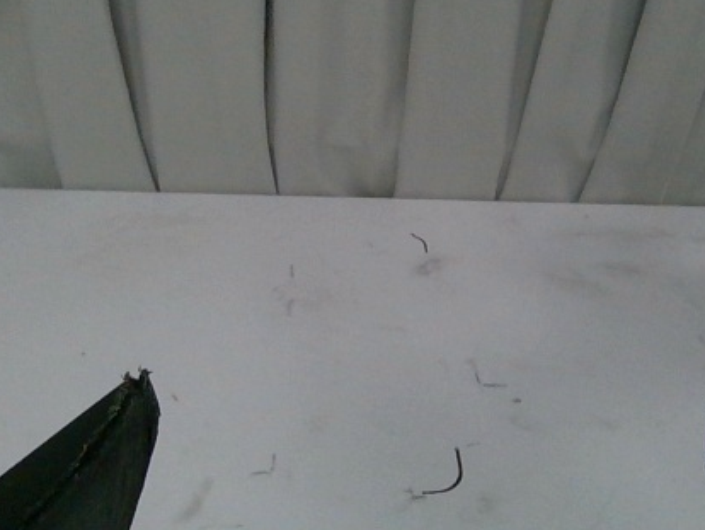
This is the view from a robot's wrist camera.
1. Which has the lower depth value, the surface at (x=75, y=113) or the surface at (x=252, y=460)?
The surface at (x=252, y=460) sits closer.
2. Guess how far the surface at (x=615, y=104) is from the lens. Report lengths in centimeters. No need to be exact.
Roughly 62 centimeters.
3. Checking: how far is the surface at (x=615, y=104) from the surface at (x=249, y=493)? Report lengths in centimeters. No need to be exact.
Around 47 centimeters.
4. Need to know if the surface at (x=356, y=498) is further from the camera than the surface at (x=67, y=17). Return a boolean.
false
